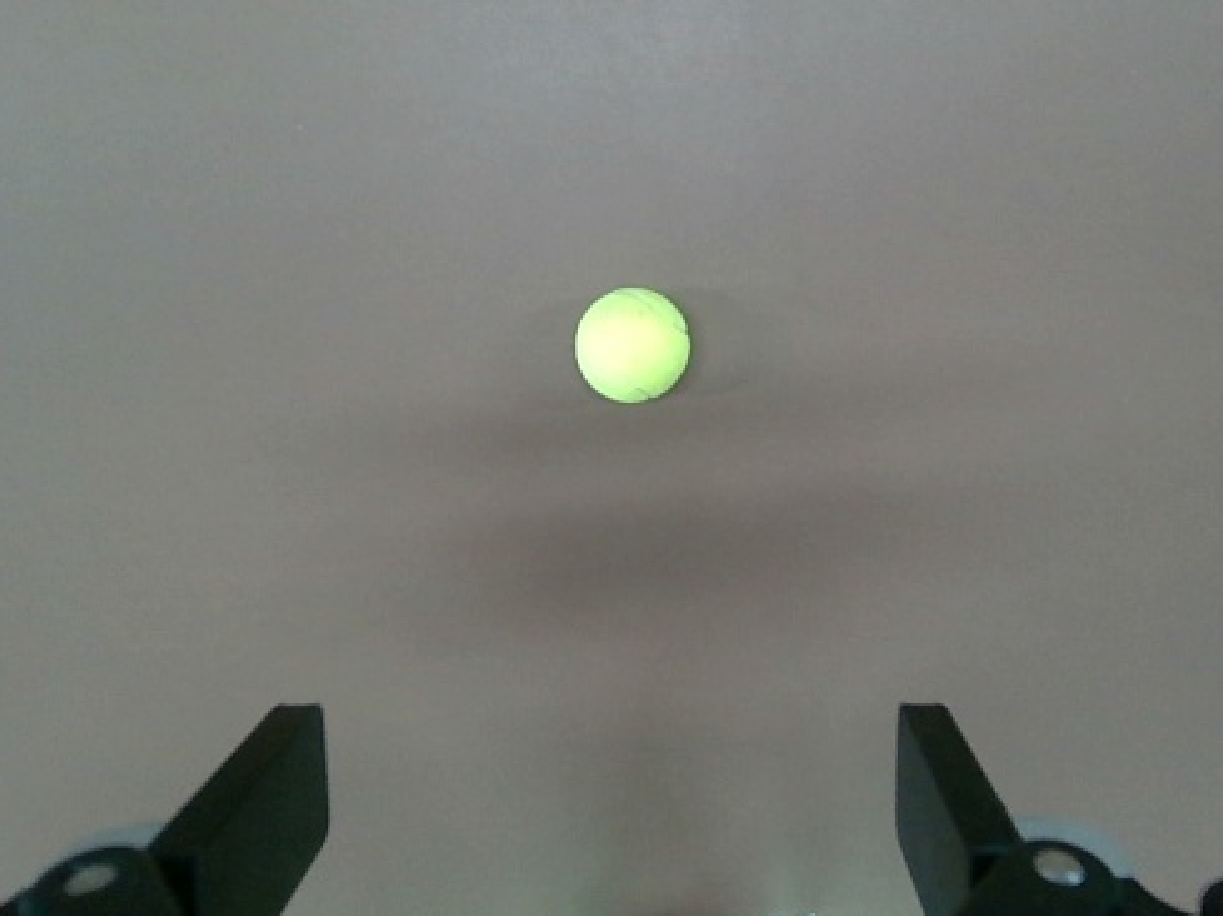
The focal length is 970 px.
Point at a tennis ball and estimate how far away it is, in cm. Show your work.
Location: (631, 344)
Edges: (576, 345), (689, 345)
Size in pixels = 689 − 576 = 113 px
Physical size ≈ 6.4 cm
Depth = focal length × physical size ÷ size in pixels = 970 × 6.4 ÷ 113 = 54.9 cm
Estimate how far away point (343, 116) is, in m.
0.57
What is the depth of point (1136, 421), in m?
0.60
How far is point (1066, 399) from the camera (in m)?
0.60
